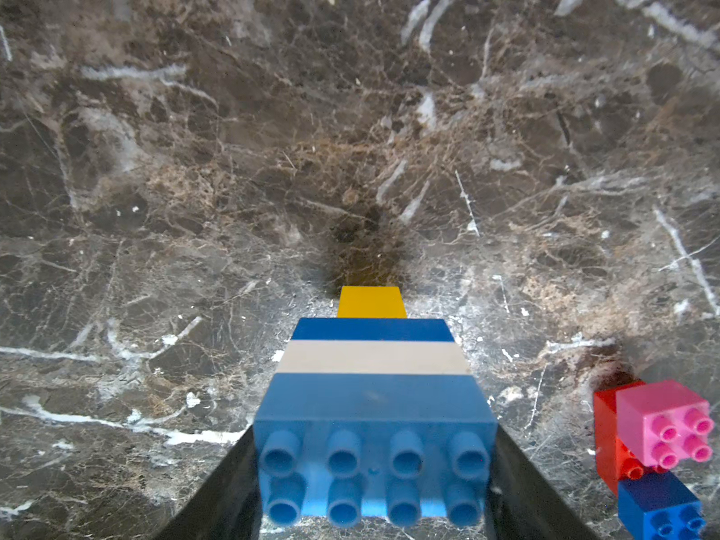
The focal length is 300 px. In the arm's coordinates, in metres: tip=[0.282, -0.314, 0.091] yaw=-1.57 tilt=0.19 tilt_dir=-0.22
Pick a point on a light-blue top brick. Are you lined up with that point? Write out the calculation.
Light-blue top brick: pixel (373, 421)
Where the gripper would land: (371, 441)
Offset right in the picture ~ 0.000 m
Offset up in the picture ~ 0.019 m
Picture right, in the arm's axes = (cos(yaw), sin(yaw)) = (cos(-1.57), sin(-1.57)) = (0.001, -1.000)
Picture up, in the arm's axes = (-sin(yaw), cos(yaw)) = (1.000, 0.001)
Move = offset right * picture right + offset up * picture up = 0.000 * (0.001, -1.000) + 0.019 * (1.000, 0.001) = (0.019, 0.000) m
Goal = tip + move = (0.282, -0.314) + (0.019, 0.000) = (0.301, -0.314) m
Distance to move = sqrt(0.019**2 + 0.000**2) = 0.019 m
Lined up (within 0.02 m)? 0.019 < 0.02, so yes
